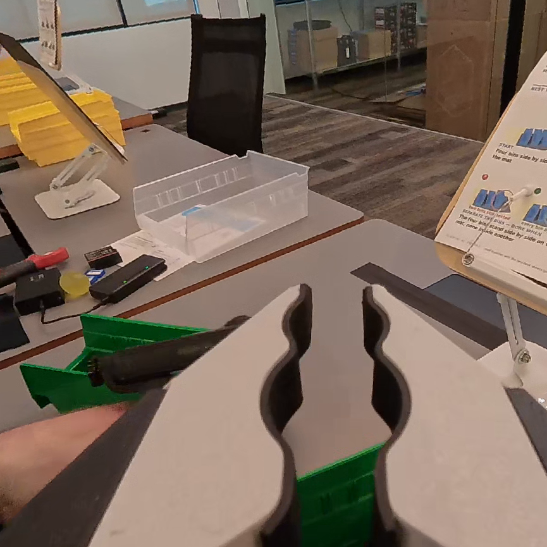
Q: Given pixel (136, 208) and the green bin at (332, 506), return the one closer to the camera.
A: The green bin at (332, 506)
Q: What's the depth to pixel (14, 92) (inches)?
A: 84.4 in
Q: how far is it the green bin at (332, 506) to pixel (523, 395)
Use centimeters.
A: 35.2 cm
